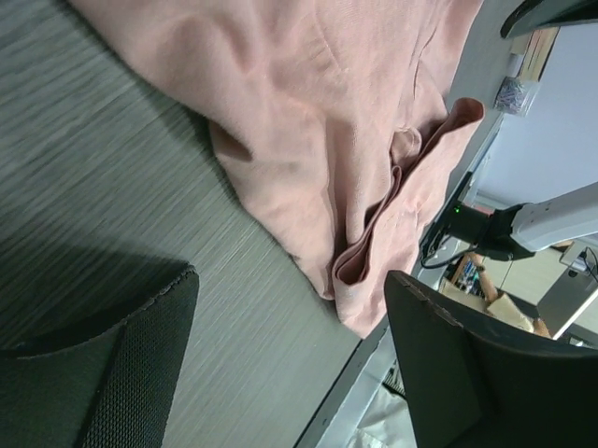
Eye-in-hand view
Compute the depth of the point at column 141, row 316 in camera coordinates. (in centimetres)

Close to 9.2 cm.

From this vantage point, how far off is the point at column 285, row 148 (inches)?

I'd estimate 5.2 in.

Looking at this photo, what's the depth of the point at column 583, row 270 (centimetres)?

Maybe 103.3 cm.

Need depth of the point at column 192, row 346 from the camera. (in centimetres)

It's about 17.2 cm away.

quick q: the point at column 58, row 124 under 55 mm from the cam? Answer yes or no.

no

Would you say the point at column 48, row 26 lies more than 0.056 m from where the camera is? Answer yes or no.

yes

